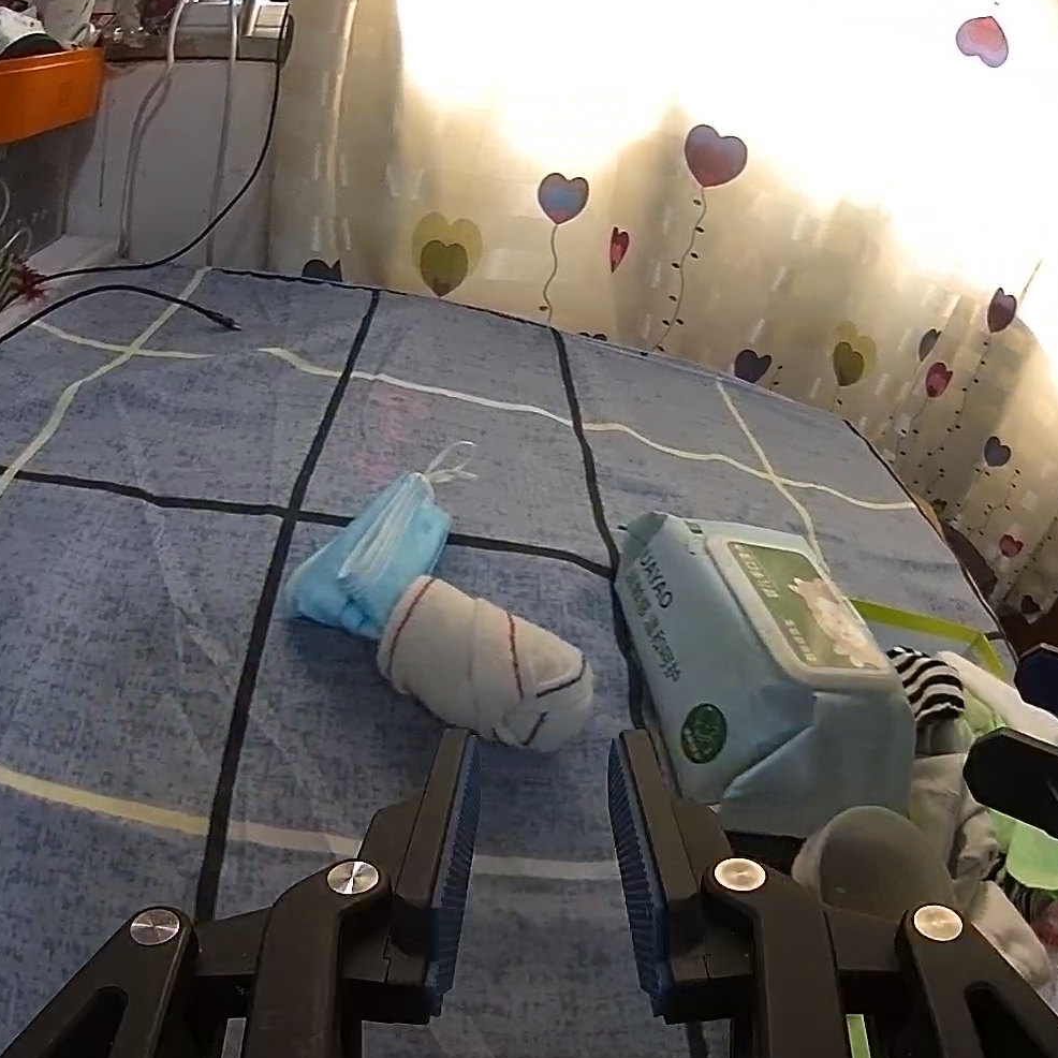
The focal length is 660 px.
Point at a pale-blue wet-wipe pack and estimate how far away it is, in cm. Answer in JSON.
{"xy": [777, 698], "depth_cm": 22.6}
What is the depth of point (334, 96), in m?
0.397
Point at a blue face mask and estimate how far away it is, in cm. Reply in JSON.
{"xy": [348, 586], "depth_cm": 24.3}
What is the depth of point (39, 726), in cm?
18.7
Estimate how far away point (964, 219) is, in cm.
56.9
